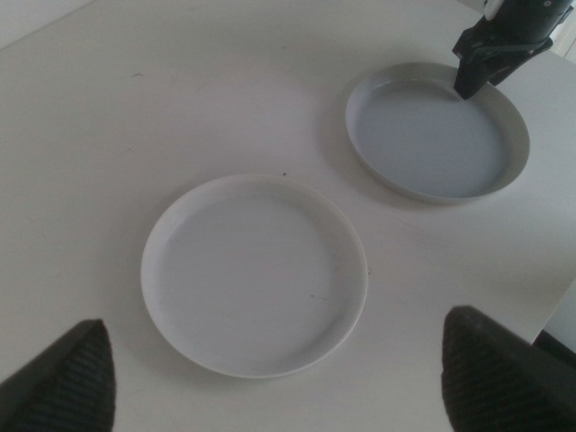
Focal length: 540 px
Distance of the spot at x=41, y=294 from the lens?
45.8 cm

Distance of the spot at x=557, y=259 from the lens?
52.3 cm

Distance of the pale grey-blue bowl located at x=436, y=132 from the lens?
60.3 cm

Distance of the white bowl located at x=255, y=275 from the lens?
47.7 cm

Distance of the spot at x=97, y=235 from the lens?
50.2 cm

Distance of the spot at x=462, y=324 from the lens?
10.9 cm

